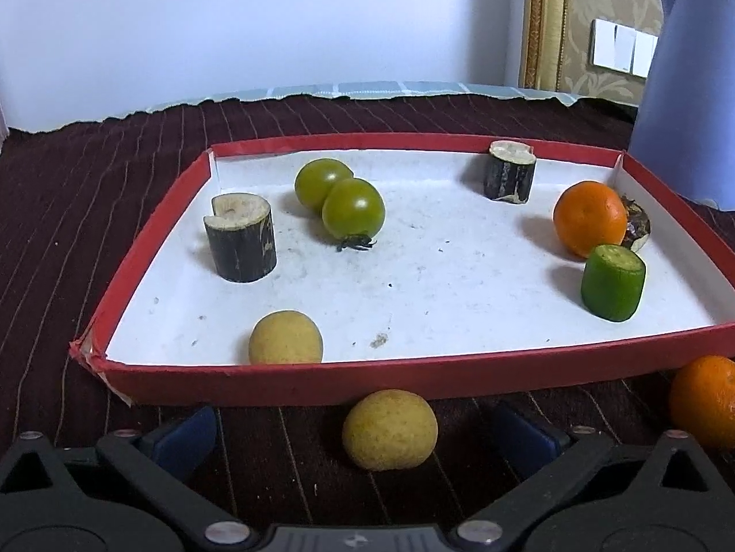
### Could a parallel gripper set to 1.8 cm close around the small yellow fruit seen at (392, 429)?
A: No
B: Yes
A

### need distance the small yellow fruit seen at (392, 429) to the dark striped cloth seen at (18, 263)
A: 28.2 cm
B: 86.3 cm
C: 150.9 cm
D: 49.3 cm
A

